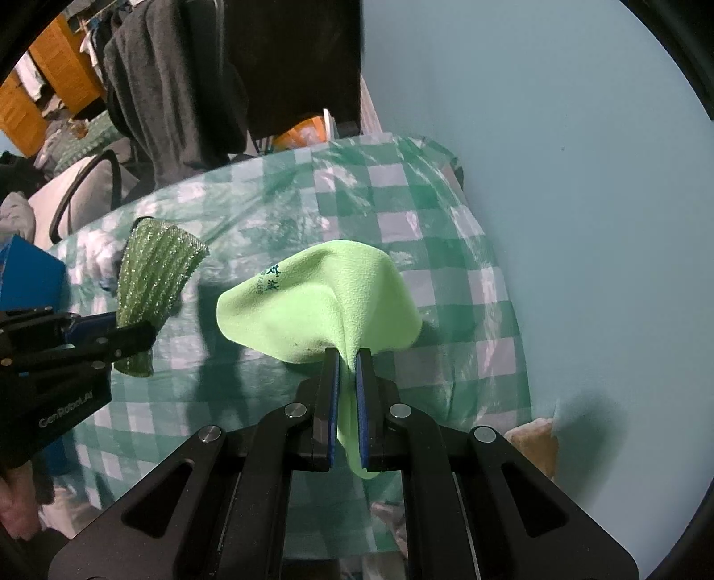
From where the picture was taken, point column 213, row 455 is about 0.053 meters away.
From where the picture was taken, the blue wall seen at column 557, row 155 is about 0.119 meters away.
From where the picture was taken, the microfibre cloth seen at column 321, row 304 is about 0.130 meters away.
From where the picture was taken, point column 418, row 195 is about 0.237 meters away.
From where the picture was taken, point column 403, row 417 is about 0.072 meters away.
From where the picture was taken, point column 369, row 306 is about 0.121 meters away.
